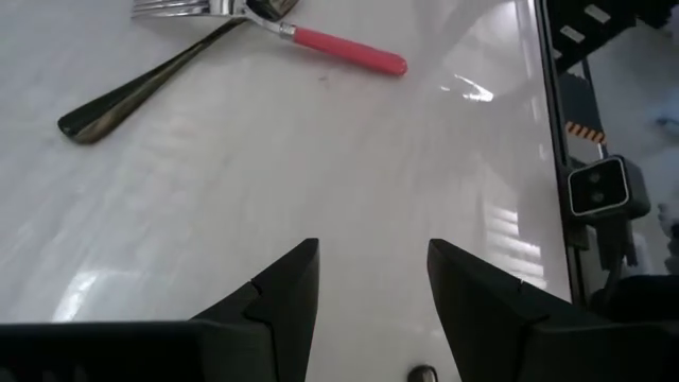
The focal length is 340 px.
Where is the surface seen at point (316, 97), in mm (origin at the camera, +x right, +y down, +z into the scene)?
(-19, -72, 252)

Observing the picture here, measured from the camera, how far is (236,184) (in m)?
0.208

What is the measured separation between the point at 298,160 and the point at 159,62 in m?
0.104

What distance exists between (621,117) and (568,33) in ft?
8.399

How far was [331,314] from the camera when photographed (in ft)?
0.673

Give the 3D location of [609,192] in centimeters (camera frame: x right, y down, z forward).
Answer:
(23.1, -0.2, 29.4)

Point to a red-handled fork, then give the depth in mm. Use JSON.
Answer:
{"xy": [350, 52], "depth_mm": 260}

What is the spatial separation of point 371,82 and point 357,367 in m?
0.207

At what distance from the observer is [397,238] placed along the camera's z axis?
241 mm

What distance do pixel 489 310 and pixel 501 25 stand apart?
419 millimetres

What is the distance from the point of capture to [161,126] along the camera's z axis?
0.201 meters

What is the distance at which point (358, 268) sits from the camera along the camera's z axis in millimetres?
221

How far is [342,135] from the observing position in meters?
0.251

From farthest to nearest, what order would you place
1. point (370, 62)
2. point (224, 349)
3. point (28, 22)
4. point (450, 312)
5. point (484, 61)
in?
1. point (484, 61)
2. point (370, 62)
3. point (28, 22)
4. point (450, 312)
5. point (224, 349)

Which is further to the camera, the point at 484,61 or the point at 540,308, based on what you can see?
the point at 484,61

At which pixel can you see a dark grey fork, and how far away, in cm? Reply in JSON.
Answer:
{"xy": [149, 90], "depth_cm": 20.0}

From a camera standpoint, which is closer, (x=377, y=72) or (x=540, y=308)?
(x=540, y=308)

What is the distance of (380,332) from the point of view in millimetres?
214

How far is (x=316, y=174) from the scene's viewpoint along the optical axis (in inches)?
9.16
